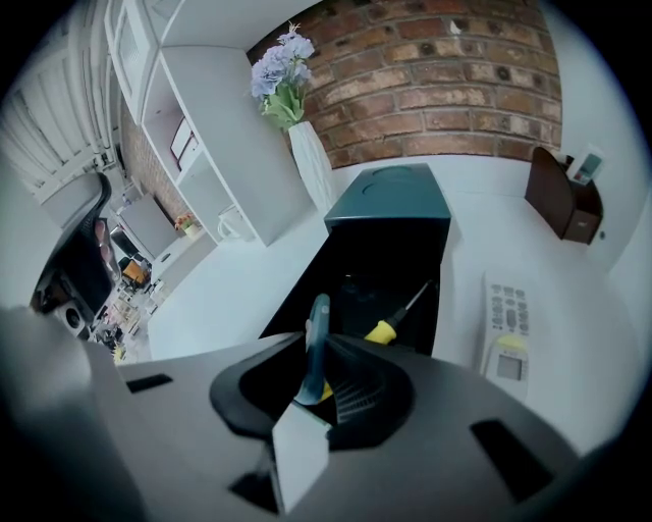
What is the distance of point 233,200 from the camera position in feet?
0.92

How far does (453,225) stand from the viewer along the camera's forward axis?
0.654 ft

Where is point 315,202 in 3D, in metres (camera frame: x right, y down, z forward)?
(-0.004, -0.146, 0.377)

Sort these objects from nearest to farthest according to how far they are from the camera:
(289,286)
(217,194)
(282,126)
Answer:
(289,286) → (282,126) → (217,194)

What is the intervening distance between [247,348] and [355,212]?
182 mm

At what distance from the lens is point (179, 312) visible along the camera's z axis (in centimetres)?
28.9

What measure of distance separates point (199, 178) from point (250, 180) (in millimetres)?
263

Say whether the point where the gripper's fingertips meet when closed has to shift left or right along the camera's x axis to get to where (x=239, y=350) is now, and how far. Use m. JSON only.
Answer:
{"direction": "left", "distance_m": 0.032}

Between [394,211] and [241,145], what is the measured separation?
1.060 feet

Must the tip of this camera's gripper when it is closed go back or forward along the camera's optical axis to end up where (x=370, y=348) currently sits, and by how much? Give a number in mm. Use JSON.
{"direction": "back", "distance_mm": 32}

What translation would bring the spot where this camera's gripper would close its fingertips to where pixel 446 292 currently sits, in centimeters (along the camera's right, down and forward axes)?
(15.0, -1.8, 3.1)

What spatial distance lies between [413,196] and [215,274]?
0.44 meters

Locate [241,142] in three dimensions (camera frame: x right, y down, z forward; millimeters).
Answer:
(-157, -248, 258)

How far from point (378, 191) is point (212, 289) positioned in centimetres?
38.7

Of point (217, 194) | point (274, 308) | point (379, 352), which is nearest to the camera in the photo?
point (379, 352)

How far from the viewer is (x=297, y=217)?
42.2 cm

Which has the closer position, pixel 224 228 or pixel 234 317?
pixel 234 317

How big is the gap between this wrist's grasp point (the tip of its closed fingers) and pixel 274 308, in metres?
0.12

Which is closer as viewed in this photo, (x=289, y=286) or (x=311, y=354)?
(x=311, y=354)

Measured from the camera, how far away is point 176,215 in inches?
56.96

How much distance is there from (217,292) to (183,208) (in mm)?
1540

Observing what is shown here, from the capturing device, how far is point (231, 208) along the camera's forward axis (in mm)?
324

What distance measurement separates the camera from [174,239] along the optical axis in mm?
1661

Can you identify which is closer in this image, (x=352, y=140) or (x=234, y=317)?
(x=234, y=317)

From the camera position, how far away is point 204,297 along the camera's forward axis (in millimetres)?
298

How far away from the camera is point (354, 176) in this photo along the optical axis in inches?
14.34

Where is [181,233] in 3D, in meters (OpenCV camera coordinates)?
(-1.420, -0.273, 1.305)
